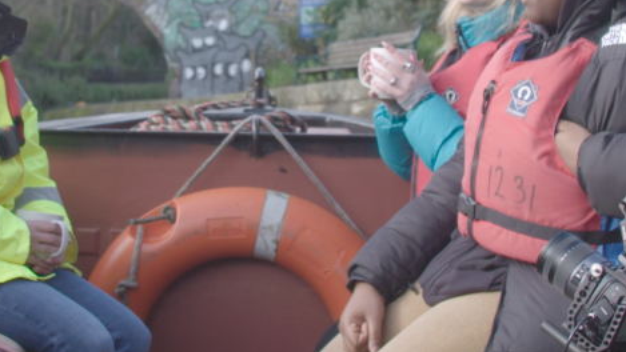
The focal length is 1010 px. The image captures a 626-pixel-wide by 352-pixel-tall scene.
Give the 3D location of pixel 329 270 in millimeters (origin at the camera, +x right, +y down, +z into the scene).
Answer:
(50, 304, 3300)

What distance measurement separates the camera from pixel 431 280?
240cm

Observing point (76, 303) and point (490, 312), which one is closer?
point (490, 312)

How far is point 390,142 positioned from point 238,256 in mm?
741

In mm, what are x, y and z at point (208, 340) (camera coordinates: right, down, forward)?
(-356, 560, 3449)

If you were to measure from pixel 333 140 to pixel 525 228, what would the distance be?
153 centimetres

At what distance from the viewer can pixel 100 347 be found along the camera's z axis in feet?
8.30

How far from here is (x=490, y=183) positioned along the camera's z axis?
7.13 feet

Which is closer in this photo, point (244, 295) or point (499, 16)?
point (499, 16)

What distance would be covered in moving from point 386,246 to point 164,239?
100cm

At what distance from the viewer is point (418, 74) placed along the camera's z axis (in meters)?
2.71

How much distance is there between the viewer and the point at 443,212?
2.55 m

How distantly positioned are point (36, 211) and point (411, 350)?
123 centimetres

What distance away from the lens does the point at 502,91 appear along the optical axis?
2.21 metres

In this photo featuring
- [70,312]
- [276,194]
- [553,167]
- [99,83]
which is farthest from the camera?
[99,83]

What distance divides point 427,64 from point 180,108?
21.5 ft

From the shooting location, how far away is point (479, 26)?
2.85 metres

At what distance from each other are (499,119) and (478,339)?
46 cm

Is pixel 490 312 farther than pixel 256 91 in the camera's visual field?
No

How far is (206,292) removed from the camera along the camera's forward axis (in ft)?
11.3

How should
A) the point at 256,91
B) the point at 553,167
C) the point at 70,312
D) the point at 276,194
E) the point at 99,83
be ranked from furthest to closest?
1. the point at 99,83
2. the point at 256,91
3. the point at 276,194
4. the point at 70,312
5. the point at 553,167

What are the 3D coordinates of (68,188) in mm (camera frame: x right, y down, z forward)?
(-901, 47, 3690)

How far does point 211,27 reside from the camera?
16205mm
